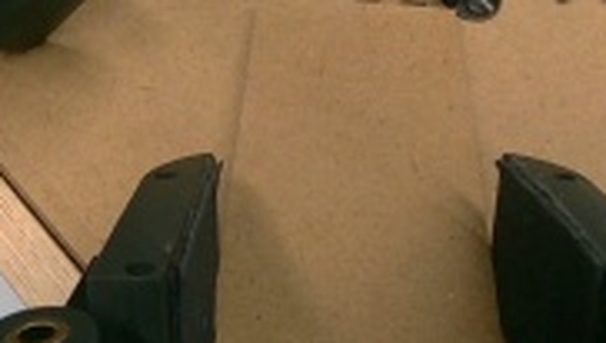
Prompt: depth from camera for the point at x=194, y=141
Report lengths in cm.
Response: 11.5 centimeters.

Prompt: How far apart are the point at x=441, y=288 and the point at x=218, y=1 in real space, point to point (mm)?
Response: The distance is about 69 millimeters.

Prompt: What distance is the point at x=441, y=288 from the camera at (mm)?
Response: I'd estimate 96 millimeters.

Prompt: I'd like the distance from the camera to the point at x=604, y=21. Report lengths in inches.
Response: Close to 5.1 inches.

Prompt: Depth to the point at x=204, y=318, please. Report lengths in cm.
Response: It's about 8.2 centimeters away.

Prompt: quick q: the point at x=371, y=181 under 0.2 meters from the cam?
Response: Yep

